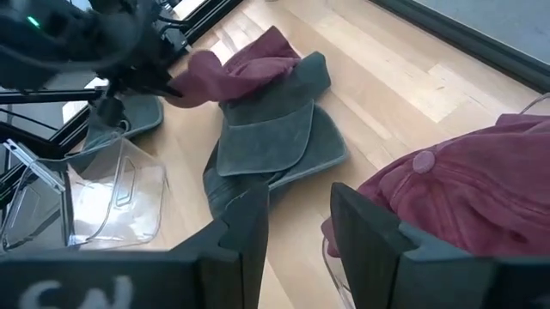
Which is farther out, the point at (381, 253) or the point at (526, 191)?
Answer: The point at (526, 191).
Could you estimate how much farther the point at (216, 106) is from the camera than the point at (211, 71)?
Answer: ~15.3 cm.
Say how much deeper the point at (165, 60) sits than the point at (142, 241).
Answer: ~17.0 cm.
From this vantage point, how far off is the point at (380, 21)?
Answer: ~45.3 cm.
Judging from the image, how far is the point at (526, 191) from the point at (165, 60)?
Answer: ~67.2 cm.
